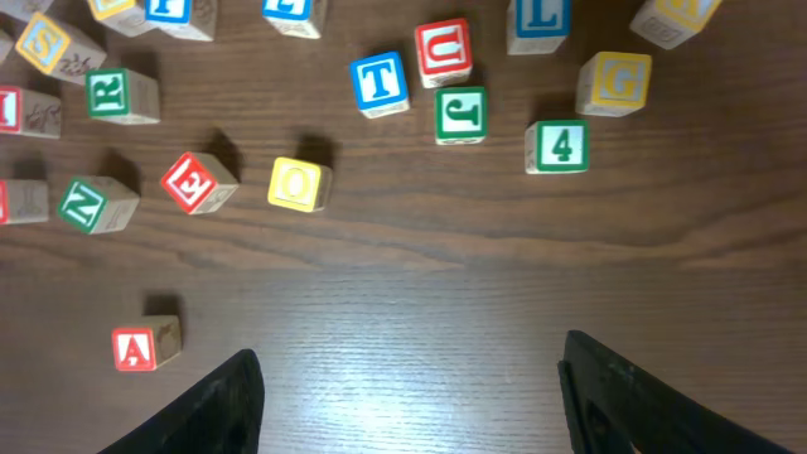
With the gripper not moving, is it right or left that the block at pixel [199, 183] must go in the image to align with it?
Right
If the goal is to move the gripper away from the cube at pixel [556, 139], is the correct sideways direction left or right?
Left
Quick one: down or up in the image to get the gripper lined up with the cube at pixel [556, 139]?
Up
